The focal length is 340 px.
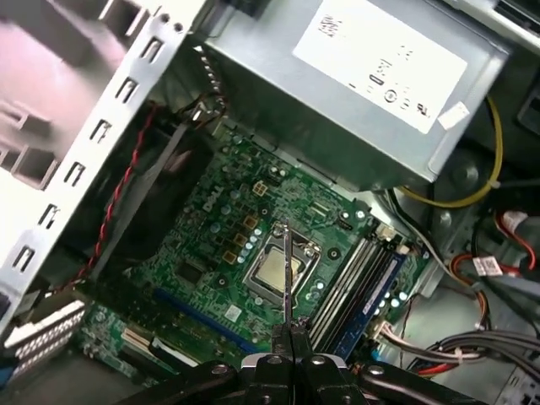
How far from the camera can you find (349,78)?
166 mm

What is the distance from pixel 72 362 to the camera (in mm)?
288

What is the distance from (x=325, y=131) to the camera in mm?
188

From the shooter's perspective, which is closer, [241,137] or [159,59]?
[159,59]

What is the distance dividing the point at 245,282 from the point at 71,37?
0.872 feet

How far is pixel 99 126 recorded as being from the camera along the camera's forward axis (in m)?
0.148

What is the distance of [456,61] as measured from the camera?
0.166 metres

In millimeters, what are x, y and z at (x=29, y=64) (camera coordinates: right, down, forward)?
(-225, -134, 311)

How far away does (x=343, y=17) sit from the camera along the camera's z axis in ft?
0.543

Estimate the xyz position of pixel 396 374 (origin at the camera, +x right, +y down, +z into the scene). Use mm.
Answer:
(39, 52, 103)

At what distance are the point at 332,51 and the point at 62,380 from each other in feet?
1.015

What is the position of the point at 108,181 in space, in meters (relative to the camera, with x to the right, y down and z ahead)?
(-0.078, -0.012, 0.162)

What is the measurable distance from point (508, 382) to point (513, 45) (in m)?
0.328

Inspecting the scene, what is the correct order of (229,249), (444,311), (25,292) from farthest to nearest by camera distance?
(444,311) → (229,249) → (25,292)

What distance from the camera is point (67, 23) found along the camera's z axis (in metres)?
0.279

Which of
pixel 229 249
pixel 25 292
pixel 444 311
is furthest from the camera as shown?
pixel 444 311

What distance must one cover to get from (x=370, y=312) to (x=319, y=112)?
0.187 meters

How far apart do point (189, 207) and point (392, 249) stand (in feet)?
0.609

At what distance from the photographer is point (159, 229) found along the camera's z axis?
23.5 cm

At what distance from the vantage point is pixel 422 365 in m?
0.262

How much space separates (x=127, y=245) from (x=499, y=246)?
12.86 inches

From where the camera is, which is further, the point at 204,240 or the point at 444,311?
the point at 444,311
